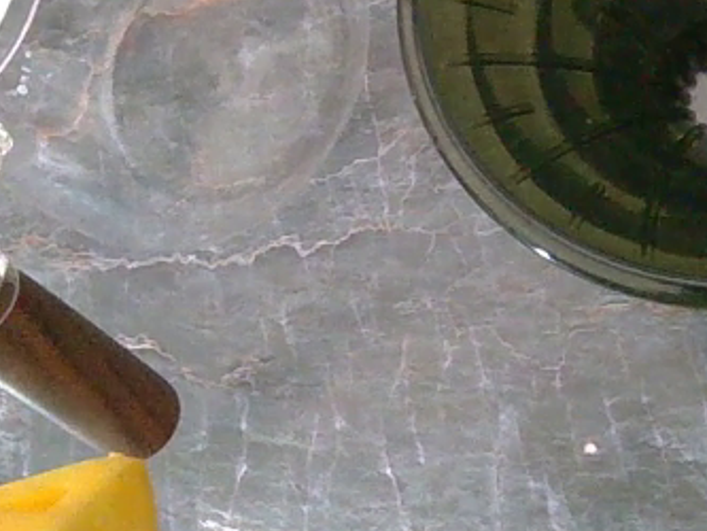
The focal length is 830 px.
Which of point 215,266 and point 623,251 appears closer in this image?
point 623,251

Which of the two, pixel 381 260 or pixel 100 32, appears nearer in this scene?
pixel 381 260

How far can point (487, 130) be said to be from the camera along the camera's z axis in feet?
0.451

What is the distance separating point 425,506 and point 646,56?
0.124 metres

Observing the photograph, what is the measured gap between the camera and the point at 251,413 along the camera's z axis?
0.238 meters

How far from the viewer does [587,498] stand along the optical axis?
198mm

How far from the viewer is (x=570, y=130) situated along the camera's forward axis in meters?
0.156

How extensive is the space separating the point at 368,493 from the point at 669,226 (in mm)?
119

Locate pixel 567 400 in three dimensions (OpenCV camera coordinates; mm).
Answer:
(52, 33, 202)

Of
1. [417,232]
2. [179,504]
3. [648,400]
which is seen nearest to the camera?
[648,400]

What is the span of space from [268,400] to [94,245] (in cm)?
7.7

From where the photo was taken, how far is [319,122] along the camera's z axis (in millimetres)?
237

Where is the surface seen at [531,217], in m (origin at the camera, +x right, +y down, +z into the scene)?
(0.027, -0.007, 0.125)

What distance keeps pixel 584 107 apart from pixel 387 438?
0.102 meters

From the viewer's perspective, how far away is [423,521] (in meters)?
0.215

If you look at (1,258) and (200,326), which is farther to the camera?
(200,326)

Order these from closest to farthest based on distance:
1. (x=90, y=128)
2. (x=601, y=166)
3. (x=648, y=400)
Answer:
(x=601, y=166), (x=648, y=400), (x=90, y=128)

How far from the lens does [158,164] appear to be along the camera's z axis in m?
0.259

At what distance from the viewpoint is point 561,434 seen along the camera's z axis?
0.662ft

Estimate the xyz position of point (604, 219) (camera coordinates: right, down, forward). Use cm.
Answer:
(4.1, -0.7, 13.3)

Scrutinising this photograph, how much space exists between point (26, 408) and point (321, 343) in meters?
0.103

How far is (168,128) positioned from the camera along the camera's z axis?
0.848 feet

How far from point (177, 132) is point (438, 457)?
0.407ft
